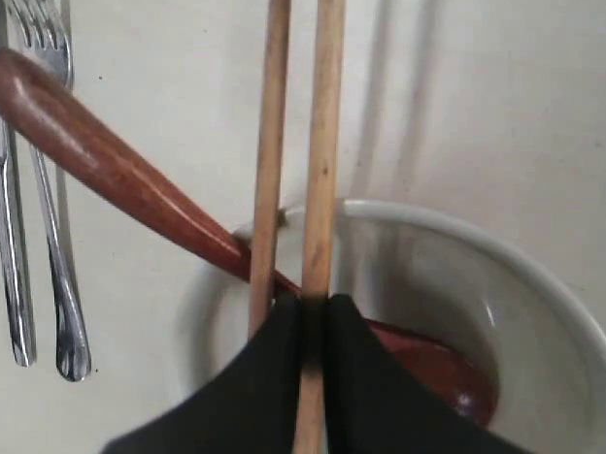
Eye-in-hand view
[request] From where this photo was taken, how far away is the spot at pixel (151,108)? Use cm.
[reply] 18.7 centimeters.
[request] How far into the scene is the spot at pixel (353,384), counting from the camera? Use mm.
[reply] 78 millimeters.
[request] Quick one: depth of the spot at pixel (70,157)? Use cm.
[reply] 10.7 centimeters.
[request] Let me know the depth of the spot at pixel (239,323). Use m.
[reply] 0.207 meters.
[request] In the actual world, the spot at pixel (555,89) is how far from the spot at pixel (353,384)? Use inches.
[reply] 4.5 inches.
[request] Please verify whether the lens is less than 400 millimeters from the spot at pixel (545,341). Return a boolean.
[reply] True
